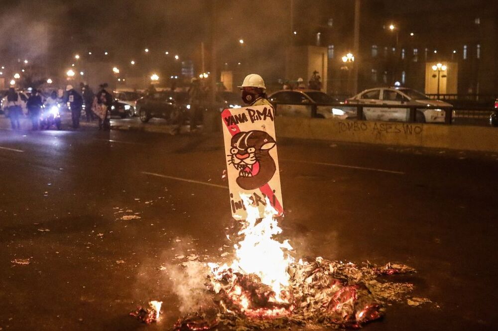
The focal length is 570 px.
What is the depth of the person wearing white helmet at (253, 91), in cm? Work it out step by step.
Edge pixels: (247, 75), (271, 106)
Real span ≈ 34.3 cm
Span in pixels = √((271 − 247)² + (106 − 75)²) = 39 px
Depth = focal length × real span / span in pixels = 570 × 34.3 / 39 = 501.3 cm
